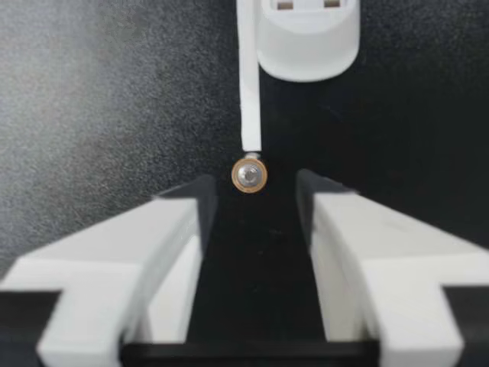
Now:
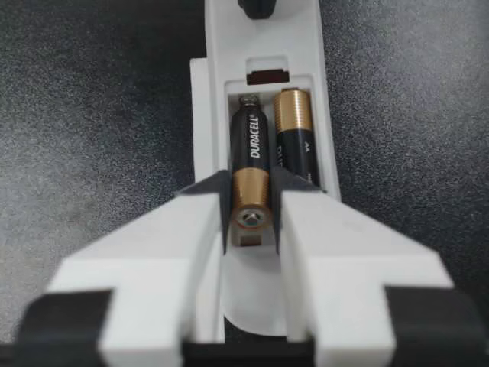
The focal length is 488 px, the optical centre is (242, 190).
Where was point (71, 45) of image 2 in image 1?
out of view
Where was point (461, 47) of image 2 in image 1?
out of view
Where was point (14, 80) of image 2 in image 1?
out of view
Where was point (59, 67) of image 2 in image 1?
out of view
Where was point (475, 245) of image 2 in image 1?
[457, 22]
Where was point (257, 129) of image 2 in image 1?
out of view
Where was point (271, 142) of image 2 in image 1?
out of view
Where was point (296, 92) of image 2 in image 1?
out of view
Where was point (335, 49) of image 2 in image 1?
out of view
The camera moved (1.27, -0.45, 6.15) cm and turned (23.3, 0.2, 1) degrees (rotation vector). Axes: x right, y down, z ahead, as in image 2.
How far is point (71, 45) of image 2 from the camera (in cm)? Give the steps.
In image 1: out of view, so can't triangulate
Depth by eye ≈ 21.9 cm
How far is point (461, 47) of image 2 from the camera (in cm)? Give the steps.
In image 1: out of view, so can't triangulate
Depth by eye ≈ 21.2 cm
